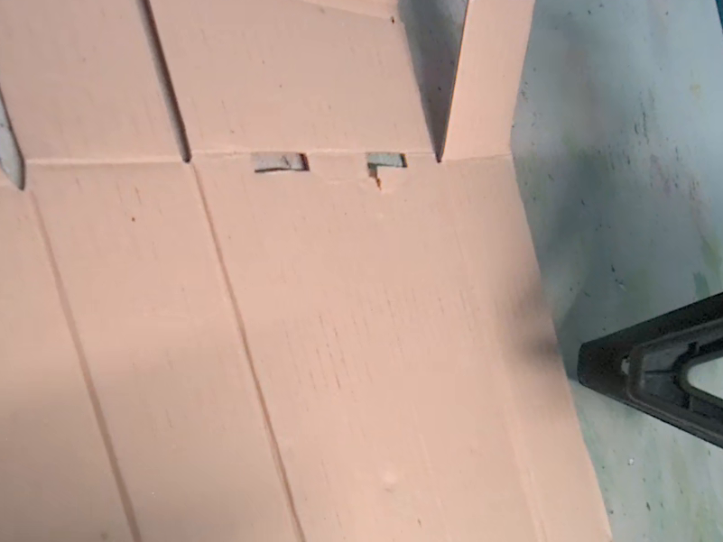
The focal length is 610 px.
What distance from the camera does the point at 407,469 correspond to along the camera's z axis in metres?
0.17

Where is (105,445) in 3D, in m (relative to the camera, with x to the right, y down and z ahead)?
(-0.051, 0.032, 0.110)

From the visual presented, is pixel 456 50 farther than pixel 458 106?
Yes

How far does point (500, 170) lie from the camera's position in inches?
10.08

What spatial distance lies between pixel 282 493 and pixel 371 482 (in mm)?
31

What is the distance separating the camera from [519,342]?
0.776ft

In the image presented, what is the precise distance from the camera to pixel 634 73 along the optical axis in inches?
15.84

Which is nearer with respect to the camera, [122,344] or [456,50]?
[122,344]

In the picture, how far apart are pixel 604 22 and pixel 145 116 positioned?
30.8 centimetres

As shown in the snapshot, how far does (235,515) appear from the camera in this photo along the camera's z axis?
126 millimetres

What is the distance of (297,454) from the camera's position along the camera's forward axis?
14.4 cm

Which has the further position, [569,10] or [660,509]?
[569,10]

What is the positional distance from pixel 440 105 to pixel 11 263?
0.535ft

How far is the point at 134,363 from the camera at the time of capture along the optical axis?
0.395ft

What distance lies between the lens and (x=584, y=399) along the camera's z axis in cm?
26.5

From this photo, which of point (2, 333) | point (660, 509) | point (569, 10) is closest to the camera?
point (2, 333)

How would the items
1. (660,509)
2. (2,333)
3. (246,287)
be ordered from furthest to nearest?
(660,509) → (246,287) → (2,333)

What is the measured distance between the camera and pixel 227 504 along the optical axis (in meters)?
0.13

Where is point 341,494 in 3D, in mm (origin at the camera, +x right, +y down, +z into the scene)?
(-6, 55, 152)

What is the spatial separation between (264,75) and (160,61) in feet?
0.10

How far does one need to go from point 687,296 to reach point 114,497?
0.37 metres

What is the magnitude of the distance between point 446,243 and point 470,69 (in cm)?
5.7

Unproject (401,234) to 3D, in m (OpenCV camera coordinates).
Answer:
(0.011, -0.008, 0.200)
